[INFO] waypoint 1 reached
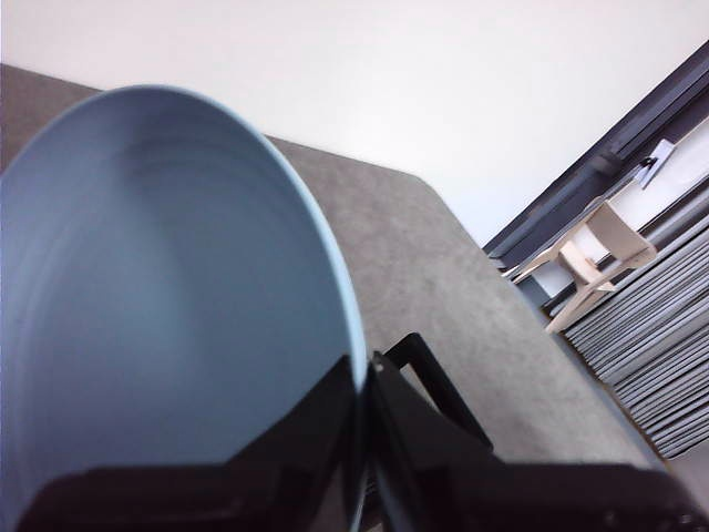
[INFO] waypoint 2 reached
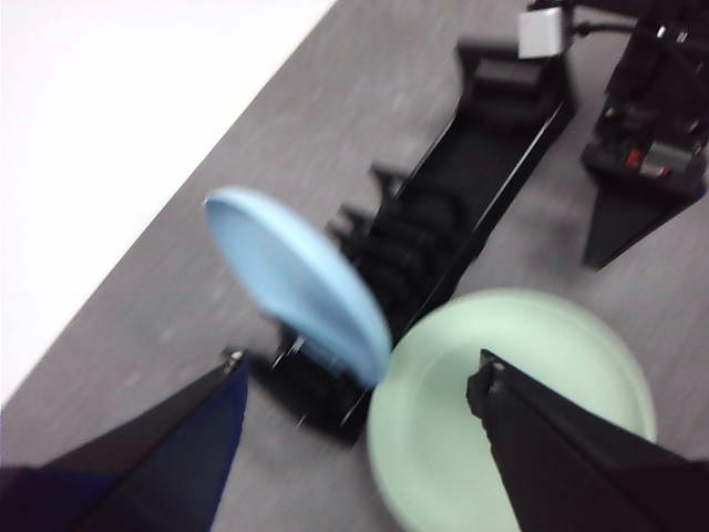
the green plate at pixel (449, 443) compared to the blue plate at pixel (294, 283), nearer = green plate
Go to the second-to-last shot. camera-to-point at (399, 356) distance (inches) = 18.2
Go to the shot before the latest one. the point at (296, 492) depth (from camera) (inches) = 2.5
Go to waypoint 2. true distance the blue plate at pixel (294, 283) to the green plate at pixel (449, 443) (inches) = 7.6
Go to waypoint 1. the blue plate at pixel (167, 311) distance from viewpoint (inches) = 7.3
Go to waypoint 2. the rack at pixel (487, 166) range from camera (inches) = 20.3
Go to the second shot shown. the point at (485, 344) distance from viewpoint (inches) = 16.8
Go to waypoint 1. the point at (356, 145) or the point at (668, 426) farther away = point at (668, 426)
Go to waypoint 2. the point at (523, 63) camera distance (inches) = 18.6
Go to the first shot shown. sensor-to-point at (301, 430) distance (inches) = 3.5
